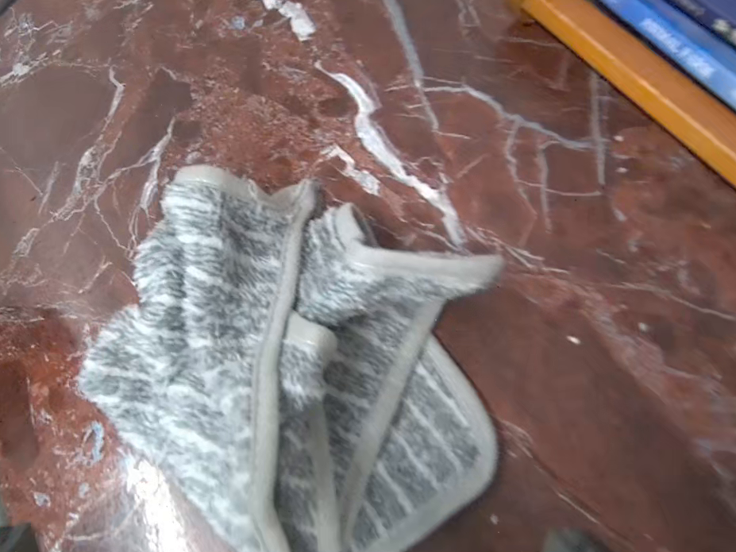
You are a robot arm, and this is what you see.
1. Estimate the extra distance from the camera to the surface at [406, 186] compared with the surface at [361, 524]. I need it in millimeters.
56mm
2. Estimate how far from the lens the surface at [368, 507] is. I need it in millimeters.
208mm
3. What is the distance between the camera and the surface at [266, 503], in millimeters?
169mm
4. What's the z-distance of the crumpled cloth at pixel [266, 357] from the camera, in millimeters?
187mm
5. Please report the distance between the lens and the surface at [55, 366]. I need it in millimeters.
244mm
